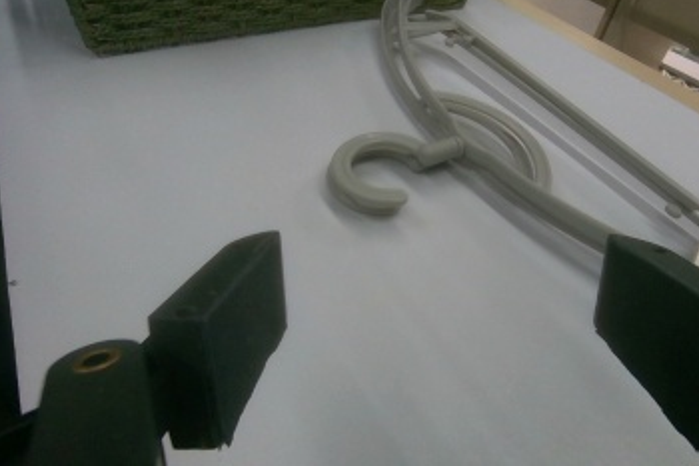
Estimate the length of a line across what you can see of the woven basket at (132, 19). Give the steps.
Real span ≈ 21.8 cm
Edge pixels: (76, 21), (346, 21)
Span in the image = 346 − 76 = 270 px
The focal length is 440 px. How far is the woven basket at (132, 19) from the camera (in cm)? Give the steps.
Depth = focal length × real span ÷ span in the image = 440 × 21.8 ÷ 270 = 35.5 cm
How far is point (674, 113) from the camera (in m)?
0.380
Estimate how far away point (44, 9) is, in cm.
37.1
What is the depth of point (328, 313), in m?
0.202
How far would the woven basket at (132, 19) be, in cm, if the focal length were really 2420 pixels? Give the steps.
Depth = focal length × real span ÷ span in the image = 2420 × 21.8 ÷ 270 = 195.4 cm
